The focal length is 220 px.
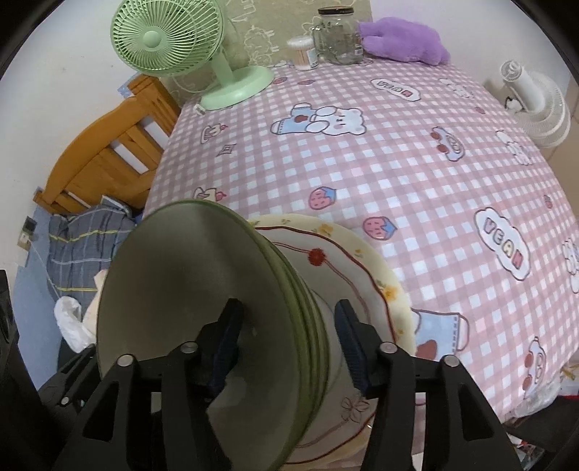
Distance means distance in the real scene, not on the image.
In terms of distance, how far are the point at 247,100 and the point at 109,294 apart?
407mm

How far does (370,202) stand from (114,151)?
0.815 m

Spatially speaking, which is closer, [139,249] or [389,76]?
[139,249]

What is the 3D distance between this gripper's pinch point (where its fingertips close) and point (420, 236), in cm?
14.6

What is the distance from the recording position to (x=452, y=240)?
0.175 m

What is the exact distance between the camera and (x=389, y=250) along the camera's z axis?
0.190 metres

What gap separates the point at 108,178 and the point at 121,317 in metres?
0.854

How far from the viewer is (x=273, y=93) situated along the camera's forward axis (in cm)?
34.1

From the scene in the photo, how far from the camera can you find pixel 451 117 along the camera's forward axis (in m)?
0.231

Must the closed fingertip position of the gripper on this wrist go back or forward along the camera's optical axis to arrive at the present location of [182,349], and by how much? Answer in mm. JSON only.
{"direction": "back", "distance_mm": 58}

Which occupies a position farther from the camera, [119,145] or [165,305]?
[119,145]

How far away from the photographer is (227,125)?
0.333 meters

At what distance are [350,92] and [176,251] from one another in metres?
0.362

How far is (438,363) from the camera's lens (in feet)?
0.214

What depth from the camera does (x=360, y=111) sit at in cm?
27.0

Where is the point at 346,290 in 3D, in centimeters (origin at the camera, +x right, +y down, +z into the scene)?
(3.9, 2.8, 14.2)

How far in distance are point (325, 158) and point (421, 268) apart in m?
0.163

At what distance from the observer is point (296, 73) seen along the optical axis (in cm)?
36.6

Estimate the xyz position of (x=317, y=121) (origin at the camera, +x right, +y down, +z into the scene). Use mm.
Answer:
(43, -180, 280)

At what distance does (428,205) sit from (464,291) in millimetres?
94

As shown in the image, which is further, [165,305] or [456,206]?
[456,206]

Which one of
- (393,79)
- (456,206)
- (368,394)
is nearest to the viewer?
(368,394)

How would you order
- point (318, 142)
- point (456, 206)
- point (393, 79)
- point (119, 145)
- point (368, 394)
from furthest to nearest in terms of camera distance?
point (119, 145)
point (393, 79)
point (318, 142)
point (456, 206)
point (368, 394)

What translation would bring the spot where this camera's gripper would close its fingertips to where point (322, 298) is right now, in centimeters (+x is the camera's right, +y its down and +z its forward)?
(2.3, -0.2, 2.4)

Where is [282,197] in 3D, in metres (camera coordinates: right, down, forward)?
(-0.006, -0.056, 0.240)

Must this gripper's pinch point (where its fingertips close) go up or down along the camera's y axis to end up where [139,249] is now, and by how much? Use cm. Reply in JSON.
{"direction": "up", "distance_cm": 3.6}

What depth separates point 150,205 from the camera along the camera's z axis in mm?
302
